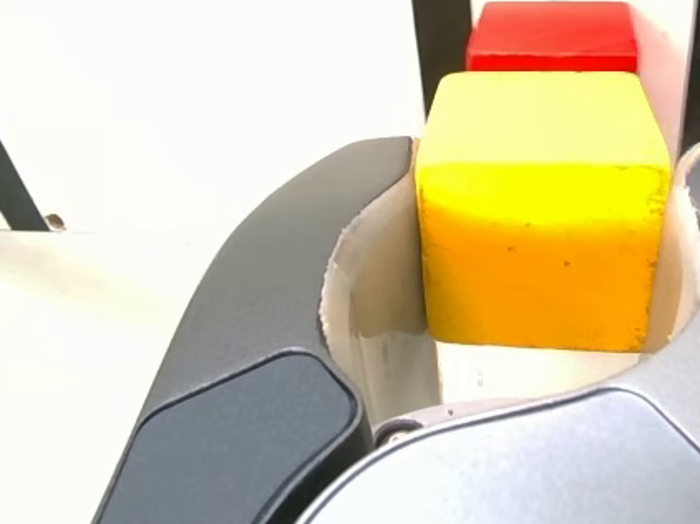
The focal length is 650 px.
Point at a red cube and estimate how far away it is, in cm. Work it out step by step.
Location: (518, 37)
Edges: (472, 35), (634, 37)
Span in the image = sqrt((634 - 472)^2 + (37 - 35)^2) = 162 px
True span: about 3.9 cm
Depth = focal length * true span / span in the image = 650 * 3.9 / 162 = 15.6 cm
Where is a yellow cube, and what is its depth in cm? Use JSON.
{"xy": [544, 169], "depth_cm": 9.8}
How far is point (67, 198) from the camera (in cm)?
26.1
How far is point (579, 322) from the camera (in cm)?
10.6
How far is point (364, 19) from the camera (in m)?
0.196
